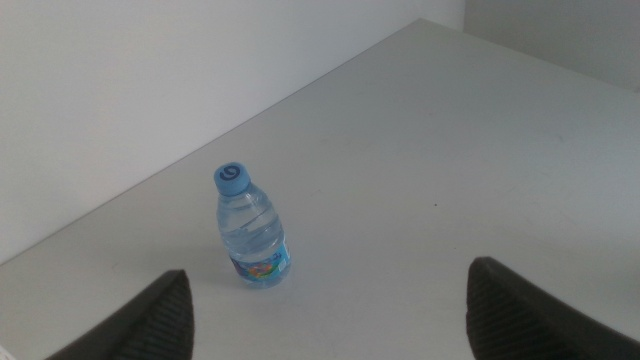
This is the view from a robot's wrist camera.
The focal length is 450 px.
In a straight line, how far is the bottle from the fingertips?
~341 mm

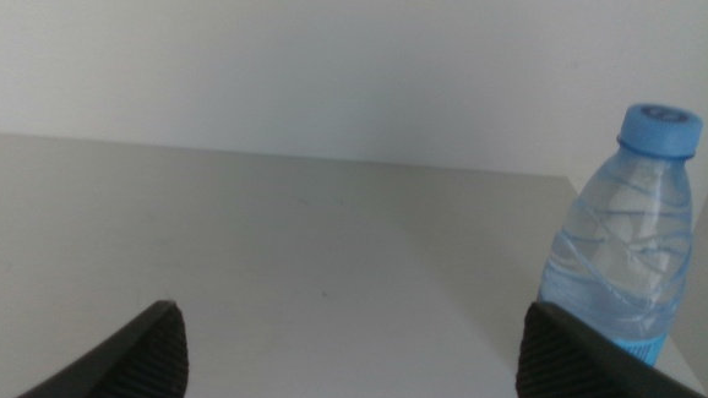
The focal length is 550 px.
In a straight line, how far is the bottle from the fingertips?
~196 mm

